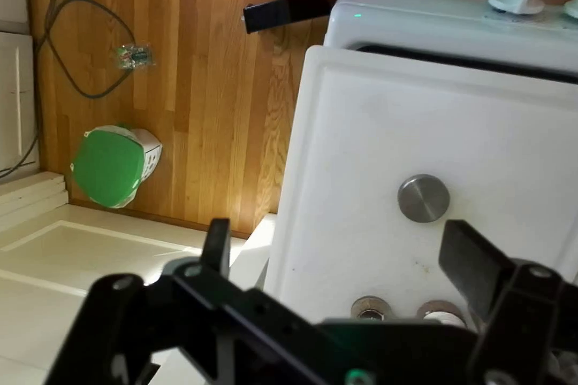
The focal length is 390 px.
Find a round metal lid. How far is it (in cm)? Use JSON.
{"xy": [424, 198], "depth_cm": 36.1}
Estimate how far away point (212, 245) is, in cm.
13.2
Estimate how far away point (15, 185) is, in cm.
152.8
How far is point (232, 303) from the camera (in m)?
0.09
